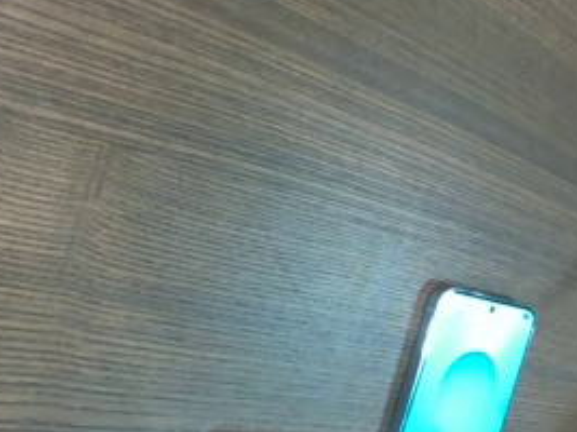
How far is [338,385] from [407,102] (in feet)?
0.396

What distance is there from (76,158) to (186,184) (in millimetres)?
38

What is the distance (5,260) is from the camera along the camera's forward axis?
214 mm

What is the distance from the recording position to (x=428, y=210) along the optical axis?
0.996ft

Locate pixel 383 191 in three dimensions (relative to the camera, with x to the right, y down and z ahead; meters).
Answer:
(0.039, -0.010, 0.288)

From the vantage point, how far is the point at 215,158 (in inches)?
9.65

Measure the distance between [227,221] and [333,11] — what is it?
8.8cm

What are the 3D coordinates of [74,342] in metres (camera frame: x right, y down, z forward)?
(-0.069, 0.041, 0.230)

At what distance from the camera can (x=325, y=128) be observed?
0.268m

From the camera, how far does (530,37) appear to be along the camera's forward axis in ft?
1.050

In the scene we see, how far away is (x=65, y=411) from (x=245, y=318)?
69 millimetres

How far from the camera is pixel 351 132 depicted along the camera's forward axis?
0.900 ft

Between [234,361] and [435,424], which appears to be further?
[435,424]

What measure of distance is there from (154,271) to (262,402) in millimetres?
72

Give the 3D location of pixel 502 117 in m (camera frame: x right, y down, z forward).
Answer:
(0.099, -0.045, 0.319)

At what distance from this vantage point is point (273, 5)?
0.247m

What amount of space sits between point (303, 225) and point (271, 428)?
0.267 feet

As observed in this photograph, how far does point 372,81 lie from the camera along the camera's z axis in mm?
276

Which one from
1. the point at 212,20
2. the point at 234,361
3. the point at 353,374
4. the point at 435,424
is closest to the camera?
the point at 212,20

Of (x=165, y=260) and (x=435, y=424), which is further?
(x=435, y=424)

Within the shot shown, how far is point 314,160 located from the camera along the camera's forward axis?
268 mm

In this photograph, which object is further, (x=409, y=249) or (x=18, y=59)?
(x=409, y=249)

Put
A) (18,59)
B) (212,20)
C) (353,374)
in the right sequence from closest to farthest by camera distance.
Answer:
1. (18,59)
2. (212,20)
3. (353,374)
